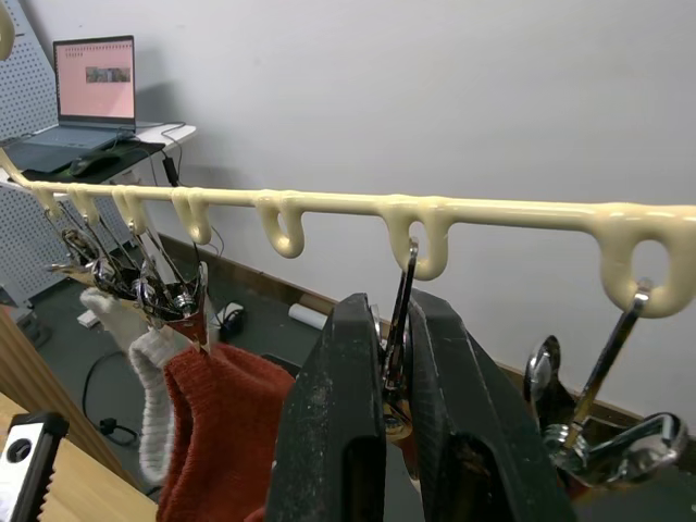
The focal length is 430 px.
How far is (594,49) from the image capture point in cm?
63.6

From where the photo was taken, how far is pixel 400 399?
0.092 meters

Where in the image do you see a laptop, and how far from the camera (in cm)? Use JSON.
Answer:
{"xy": [99, 76], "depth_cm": 109.2}

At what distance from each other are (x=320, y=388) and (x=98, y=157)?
106.1cm

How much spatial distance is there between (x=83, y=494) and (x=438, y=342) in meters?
0.373

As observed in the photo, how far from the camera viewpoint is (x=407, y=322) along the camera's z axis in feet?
0.298

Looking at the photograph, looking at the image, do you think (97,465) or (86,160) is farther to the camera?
(86,160)

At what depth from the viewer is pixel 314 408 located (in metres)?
0.064

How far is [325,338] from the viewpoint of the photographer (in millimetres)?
77

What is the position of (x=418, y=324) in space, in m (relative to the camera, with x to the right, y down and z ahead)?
(0.014, 0.013, 0.083)

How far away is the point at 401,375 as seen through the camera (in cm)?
8.8

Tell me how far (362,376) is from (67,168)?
111.5 centimetres

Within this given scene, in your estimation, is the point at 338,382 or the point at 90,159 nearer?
the point at 338,382

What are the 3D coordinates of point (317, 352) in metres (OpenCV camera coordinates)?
(-0.005, 0.016, 0.074)

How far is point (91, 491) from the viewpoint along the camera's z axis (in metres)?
0.327

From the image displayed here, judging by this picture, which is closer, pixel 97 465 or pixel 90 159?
pixel 97 465

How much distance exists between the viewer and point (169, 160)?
985 mm
